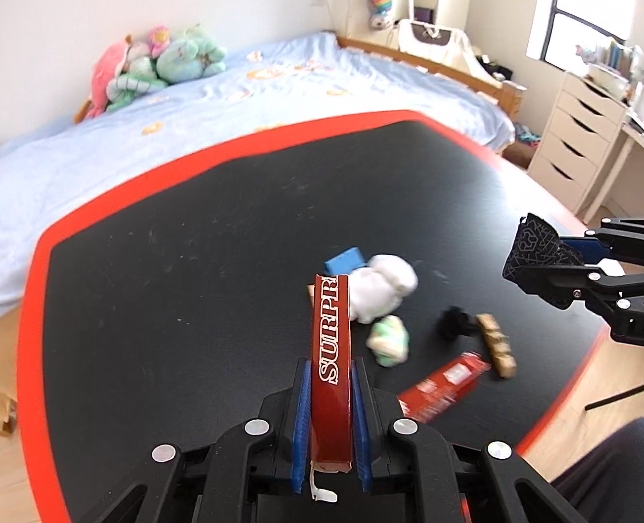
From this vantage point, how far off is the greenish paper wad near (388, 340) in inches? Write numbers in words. Eight inches.
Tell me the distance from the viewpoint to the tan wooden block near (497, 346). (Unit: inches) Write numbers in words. Eight inches.
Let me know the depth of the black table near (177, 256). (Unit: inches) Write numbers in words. Eleven inches.
